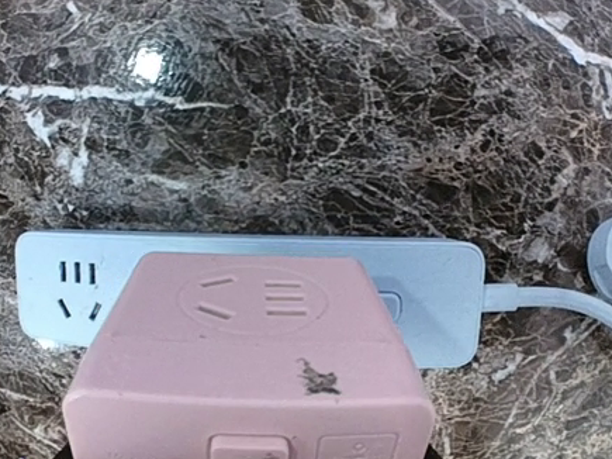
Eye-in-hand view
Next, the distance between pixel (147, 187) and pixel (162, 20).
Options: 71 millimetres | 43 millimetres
71 millimetres

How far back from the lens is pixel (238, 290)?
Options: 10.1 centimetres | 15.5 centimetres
10.1 centimetres

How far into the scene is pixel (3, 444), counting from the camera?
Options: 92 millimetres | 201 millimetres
201 millimetres

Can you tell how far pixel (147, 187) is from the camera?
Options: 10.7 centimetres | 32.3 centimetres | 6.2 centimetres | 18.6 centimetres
18.6 centimetres

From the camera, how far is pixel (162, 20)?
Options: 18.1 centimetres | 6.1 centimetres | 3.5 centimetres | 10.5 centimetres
18.1 centimetres

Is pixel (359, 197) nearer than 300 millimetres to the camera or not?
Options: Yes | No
Yes

